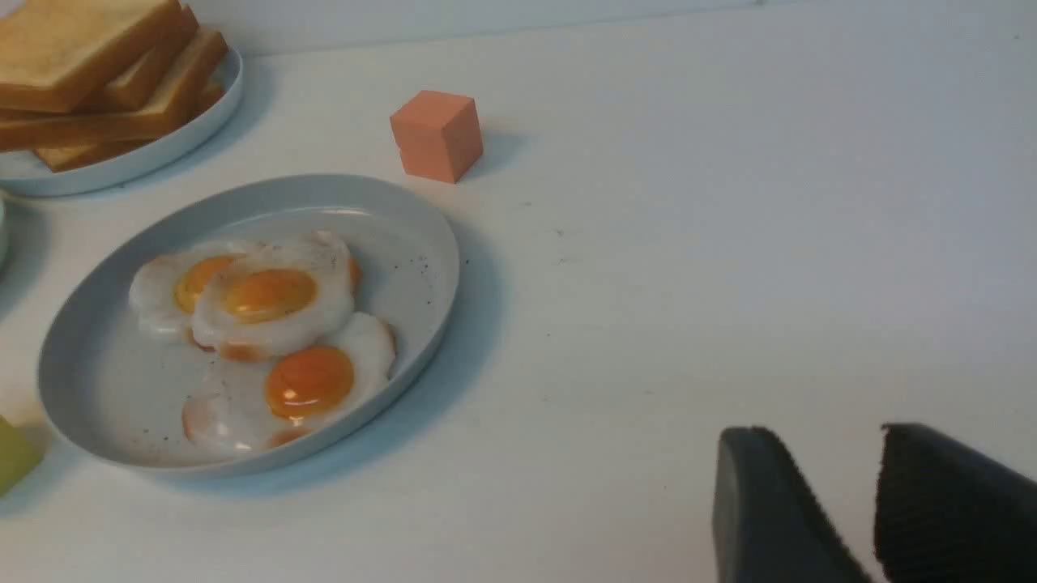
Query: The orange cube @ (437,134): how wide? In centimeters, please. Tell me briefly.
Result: The breadth of the orange cube @ (437,134) is about 4.8 cm.
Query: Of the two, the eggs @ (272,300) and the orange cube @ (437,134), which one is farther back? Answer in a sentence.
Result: Of the eggs @ (272,300) and the orange cube @ (437,134), the camera is farther from the orange cube.
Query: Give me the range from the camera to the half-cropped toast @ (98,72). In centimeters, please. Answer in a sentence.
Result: The half-cropped toast @ (98,72) lies at roughly 43.1 cm from the camera.
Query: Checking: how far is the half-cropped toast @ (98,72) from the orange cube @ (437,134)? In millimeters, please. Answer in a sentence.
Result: The estimated distance from the orange cube @ (437,134) to the half-cropped toast @ (98,72) is 211 mm.
